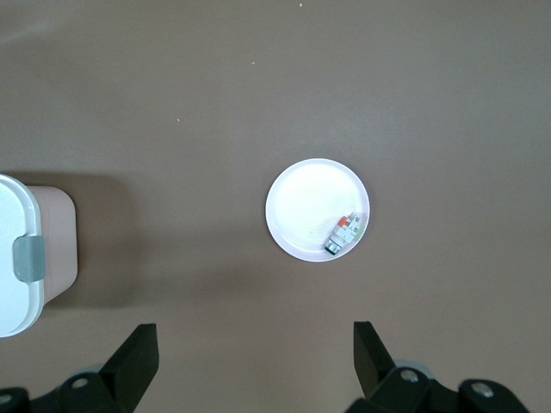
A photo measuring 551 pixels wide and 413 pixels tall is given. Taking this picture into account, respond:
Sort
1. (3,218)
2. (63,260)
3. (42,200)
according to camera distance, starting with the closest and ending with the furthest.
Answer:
(3,218) < (42,200) < (63,260)

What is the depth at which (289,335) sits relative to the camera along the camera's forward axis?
2.063 feet

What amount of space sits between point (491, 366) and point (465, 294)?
0.15m

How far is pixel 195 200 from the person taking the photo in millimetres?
610

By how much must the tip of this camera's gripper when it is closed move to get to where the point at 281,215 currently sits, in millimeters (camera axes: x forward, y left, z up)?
(441, -17, 46)

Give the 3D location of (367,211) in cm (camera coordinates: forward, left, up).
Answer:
(59.9, -16.1, -0.6)

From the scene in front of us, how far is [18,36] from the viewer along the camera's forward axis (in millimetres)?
587

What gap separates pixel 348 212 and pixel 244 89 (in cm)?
28.8

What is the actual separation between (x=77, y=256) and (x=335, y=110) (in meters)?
0.55

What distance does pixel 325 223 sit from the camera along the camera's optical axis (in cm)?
60.7

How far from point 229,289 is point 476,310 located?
0.47 meters

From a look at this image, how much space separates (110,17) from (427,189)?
2.113 ft

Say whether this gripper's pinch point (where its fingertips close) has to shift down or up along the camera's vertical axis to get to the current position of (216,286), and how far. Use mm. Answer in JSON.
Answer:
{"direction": "down", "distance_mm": 86}

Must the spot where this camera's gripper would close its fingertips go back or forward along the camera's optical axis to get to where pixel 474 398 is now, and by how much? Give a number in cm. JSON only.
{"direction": "back", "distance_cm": 7.3}

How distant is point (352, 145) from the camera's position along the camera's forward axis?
59.9 centimetres

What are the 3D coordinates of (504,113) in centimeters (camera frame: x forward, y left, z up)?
(59.1, -40.6, 17.0)

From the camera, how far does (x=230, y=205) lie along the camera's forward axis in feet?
2.00

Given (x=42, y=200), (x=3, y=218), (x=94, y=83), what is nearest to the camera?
(x=3, y=218)

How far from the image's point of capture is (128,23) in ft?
1.92

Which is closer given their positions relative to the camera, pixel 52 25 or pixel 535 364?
pixel 52 25

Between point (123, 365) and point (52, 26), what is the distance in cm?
69.4

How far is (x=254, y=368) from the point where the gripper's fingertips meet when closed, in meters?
0.53

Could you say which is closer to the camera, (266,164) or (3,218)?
(3,218)

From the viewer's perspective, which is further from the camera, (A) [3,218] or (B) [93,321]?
(B) [93,321]

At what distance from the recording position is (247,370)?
0.64 meters

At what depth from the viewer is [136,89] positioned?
1.947 ft

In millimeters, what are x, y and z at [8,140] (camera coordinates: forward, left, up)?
(603, 492, 123)
